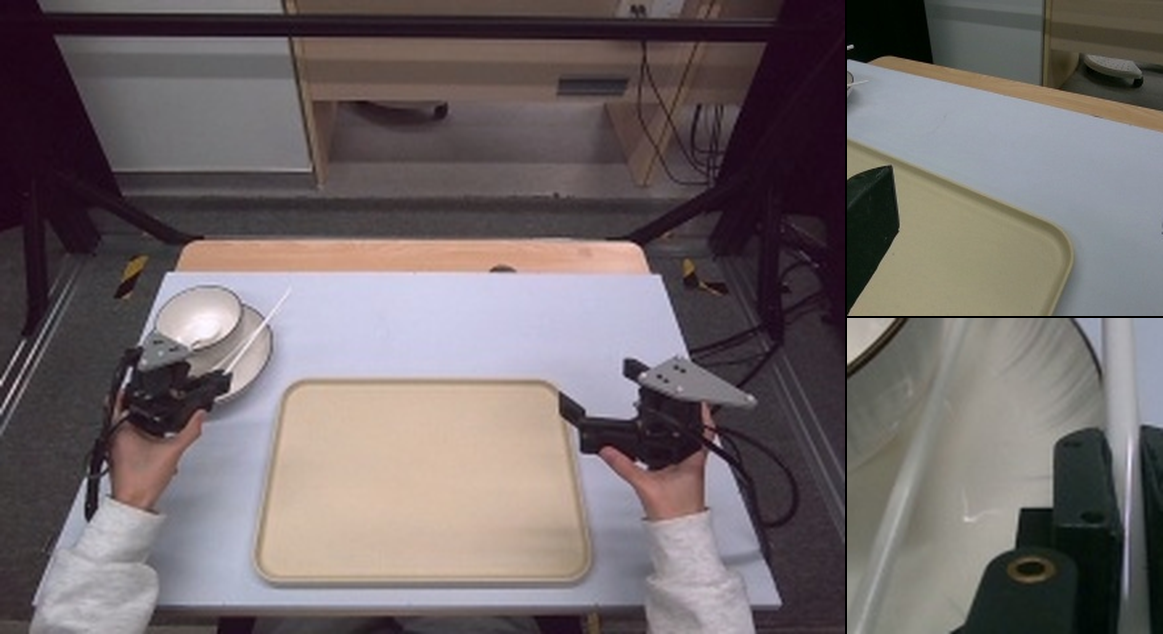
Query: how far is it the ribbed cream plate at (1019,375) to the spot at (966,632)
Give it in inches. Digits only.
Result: 6.0
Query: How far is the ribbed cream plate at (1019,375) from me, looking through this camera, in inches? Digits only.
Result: 8.1
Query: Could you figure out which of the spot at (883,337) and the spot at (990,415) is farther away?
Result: spot at (990,415)
